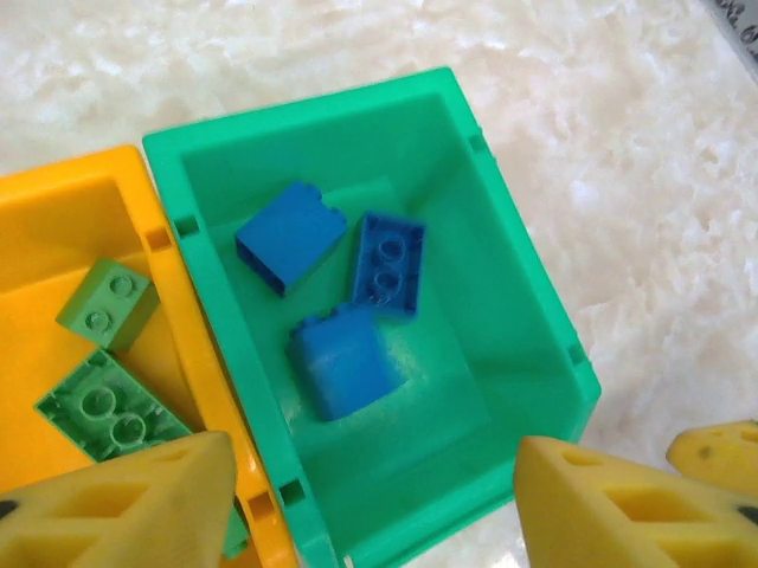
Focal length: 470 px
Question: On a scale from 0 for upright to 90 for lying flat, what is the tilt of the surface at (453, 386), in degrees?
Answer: 90

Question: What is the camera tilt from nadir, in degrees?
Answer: 18

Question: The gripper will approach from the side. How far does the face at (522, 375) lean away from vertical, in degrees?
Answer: 3

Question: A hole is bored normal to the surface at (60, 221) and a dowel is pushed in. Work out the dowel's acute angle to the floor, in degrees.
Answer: 0

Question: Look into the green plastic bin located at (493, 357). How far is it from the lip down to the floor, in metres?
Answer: 0.078

